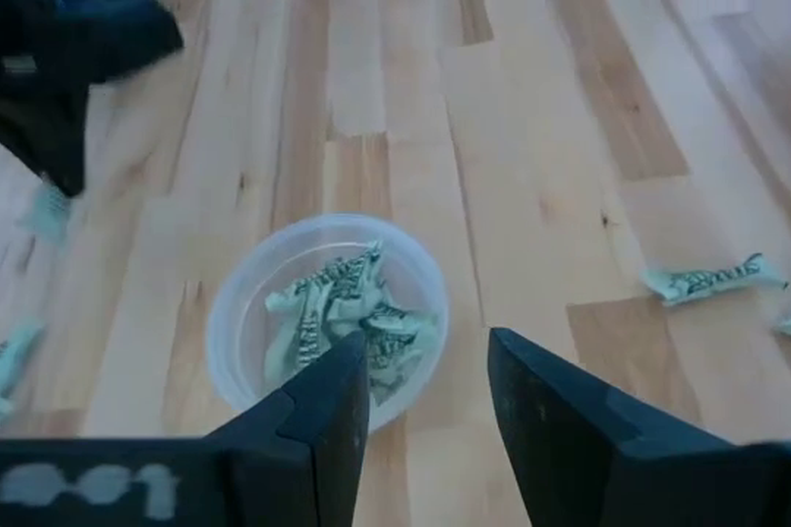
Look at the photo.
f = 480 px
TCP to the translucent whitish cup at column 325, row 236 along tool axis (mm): 128
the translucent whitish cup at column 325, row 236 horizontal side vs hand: left
